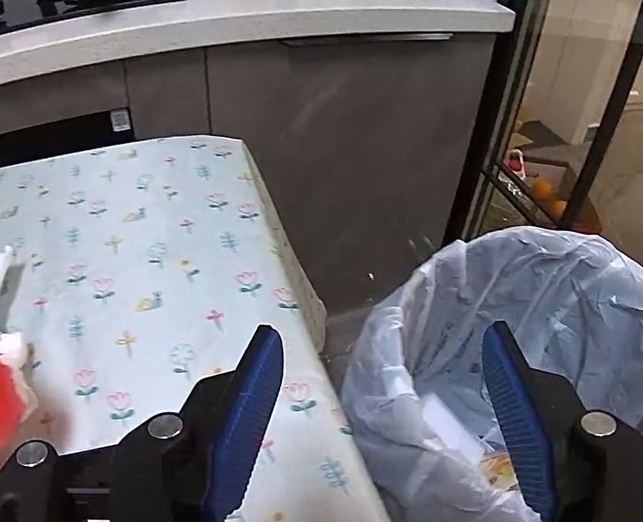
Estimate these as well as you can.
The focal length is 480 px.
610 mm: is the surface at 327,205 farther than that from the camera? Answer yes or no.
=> yes
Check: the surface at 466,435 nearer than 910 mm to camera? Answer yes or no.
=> yes
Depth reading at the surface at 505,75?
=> 816 mm
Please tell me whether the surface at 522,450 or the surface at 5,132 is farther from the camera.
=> the surface at 5,132
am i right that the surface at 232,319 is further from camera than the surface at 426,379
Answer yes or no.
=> no
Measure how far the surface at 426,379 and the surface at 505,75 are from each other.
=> 617 mm
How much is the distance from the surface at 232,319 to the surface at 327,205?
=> 613 mm
